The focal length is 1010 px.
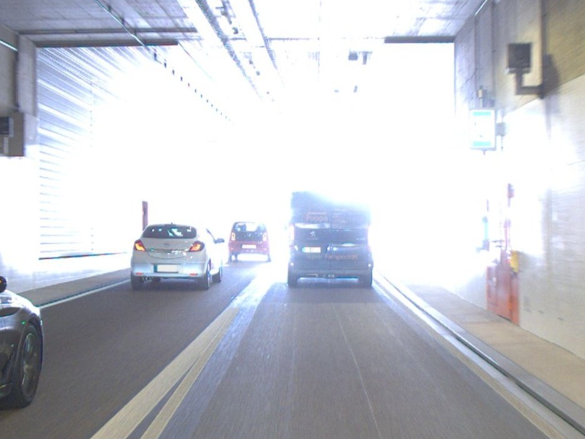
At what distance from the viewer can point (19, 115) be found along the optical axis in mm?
19327

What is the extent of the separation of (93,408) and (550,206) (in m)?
6.72

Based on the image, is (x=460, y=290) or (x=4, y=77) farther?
(x=460, y=290)

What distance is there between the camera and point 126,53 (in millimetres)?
21972

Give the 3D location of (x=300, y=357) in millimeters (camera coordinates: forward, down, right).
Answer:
(11206, 1458, 95)

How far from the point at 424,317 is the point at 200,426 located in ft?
28.3

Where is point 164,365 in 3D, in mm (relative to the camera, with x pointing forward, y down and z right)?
(10671, 1457, -1347)

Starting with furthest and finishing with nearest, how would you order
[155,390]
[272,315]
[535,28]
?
[272,315] → [535,28] → [155,390]

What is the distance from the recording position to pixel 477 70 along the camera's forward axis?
18.0 metres

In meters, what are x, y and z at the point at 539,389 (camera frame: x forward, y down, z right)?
(9.25, 1.50, 2.29)

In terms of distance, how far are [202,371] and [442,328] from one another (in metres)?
5.07

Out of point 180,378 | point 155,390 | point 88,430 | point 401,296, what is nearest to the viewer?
point 88,430

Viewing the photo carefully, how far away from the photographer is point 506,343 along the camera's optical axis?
12.3 meters

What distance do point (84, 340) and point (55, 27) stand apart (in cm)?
852

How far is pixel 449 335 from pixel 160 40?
10.3 m

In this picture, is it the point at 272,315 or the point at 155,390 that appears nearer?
the point at 155,390

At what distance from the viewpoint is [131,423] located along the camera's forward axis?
770 cm

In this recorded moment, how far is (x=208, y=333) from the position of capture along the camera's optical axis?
44.6ft

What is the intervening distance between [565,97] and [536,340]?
114 inches

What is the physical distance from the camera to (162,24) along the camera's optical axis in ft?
63.3

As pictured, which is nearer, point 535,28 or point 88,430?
point 88,430

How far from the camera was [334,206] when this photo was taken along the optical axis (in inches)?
891

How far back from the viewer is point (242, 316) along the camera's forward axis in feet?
52.5
